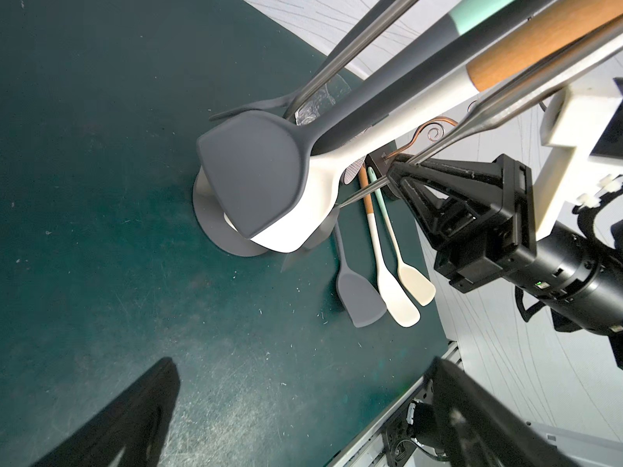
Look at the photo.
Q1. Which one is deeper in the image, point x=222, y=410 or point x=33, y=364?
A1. Point x=222, y=410

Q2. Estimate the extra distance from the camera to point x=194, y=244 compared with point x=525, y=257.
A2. 0.133 meters

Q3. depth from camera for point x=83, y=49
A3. 0.263 meters

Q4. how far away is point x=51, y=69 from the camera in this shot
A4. 0.241 meters

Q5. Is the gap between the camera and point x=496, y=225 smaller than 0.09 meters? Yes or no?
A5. No

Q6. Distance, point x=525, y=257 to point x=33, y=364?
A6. 0.360 meters

